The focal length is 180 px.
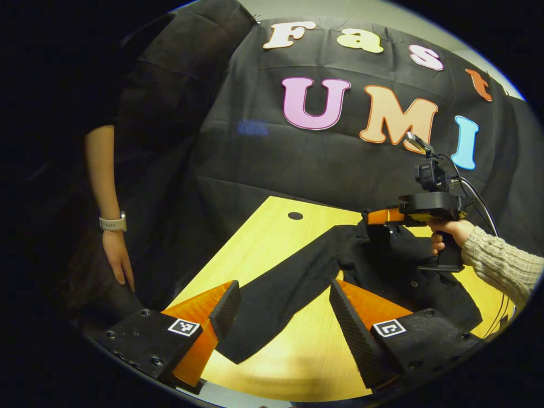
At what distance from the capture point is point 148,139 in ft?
1.582

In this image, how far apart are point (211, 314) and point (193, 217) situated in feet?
2.782

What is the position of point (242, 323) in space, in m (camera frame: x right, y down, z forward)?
(-0.052, 0.215, 0.223)

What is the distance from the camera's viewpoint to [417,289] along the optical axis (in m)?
0.260

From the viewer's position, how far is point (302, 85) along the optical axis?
0.646m

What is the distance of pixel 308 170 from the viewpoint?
0.771 m

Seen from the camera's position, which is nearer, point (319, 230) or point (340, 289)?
point (340, 289)

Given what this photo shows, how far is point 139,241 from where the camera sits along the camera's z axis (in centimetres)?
50.2

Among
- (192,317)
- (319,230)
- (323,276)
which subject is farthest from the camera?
(319,230)

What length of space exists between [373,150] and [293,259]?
609mm

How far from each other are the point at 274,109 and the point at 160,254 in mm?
881

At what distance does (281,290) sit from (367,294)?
0.228 meters

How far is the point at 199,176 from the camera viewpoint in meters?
0.865

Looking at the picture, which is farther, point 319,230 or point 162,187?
point 162,187

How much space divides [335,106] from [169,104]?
68.6cm

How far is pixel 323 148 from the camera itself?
0.716 metres

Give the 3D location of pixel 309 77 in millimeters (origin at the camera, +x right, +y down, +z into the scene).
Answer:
(155, -663, 618)

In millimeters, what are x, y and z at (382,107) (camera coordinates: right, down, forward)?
(449, -468, 541)

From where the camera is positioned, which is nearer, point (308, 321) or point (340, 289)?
point (340, 289)

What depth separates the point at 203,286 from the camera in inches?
11.37

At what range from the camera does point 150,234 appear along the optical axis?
1.856 ft

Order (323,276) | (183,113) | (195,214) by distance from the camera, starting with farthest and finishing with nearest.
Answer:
(195,214), (183,113), (323,276)

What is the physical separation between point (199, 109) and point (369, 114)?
0.765 meters
